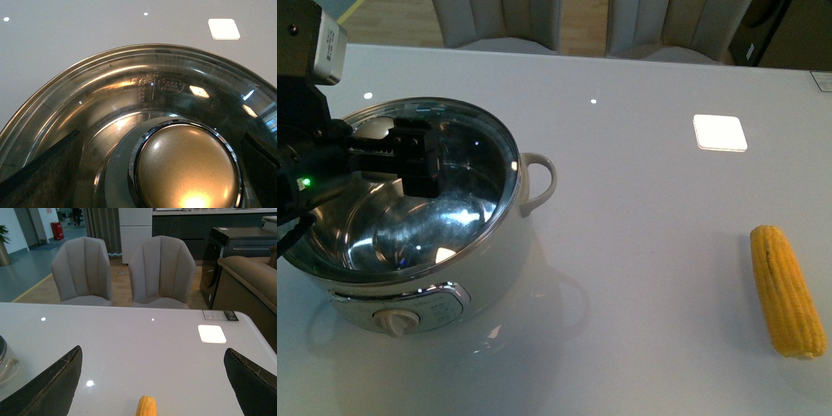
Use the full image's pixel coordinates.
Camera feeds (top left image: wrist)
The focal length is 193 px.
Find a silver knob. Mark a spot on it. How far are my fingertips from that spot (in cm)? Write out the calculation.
Where the fingertips would meet: pixel (160, 137), depth: about 10.2 cm
Silver knob: pixel (187, 169), depth: about 7.5 cm
Ahead = object depth - fingertip depth = 7.5 - 10.2 = -2.7 cm
Right of the fingertips: about 0.8 cm
Down from the fingertips: about 0.7 cm
Distance = sqrt(ahead^2 + right^2 + down^2) = sqrt((-2.7)^2 + 0.8^2 + 0.7^2) = 2.9 cm
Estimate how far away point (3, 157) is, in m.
0.121
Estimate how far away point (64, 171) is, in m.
0.082
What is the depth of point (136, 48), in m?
0.171
